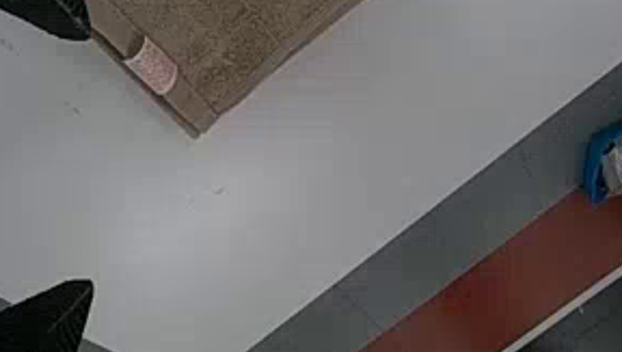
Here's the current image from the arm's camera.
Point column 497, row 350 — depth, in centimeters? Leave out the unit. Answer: 253.0
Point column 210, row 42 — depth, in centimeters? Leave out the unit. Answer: 25.6
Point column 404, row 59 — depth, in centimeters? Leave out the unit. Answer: 32.5
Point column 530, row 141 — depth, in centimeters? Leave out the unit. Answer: 173.4
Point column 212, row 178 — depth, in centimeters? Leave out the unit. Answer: 31.8
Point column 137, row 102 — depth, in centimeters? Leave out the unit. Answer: 26.9
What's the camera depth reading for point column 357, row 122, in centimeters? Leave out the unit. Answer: 33.8
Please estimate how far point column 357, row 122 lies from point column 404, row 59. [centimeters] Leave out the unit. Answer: 5.4
